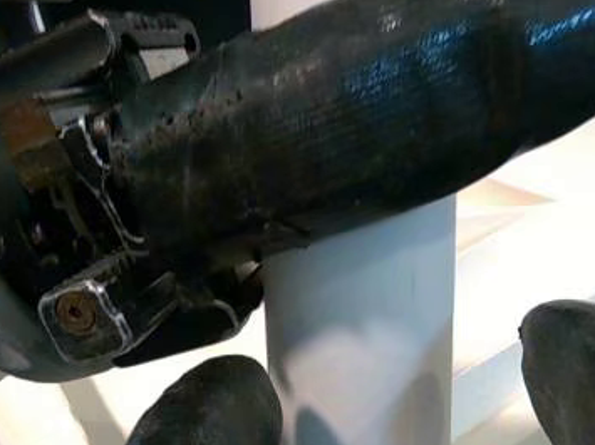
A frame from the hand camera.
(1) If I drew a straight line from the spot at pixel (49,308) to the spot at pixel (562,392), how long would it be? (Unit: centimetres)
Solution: They're about 7 cm apart.
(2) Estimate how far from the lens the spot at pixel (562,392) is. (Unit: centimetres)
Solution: I'd estimate 8 cm.
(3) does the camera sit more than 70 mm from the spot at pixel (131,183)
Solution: yes
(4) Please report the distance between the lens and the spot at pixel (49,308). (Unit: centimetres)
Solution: 10 cm from the camera.
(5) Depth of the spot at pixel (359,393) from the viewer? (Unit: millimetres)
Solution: Its depth is about 106 mm.
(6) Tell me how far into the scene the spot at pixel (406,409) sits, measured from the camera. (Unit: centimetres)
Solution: It's roughly 11 cm from the lens.
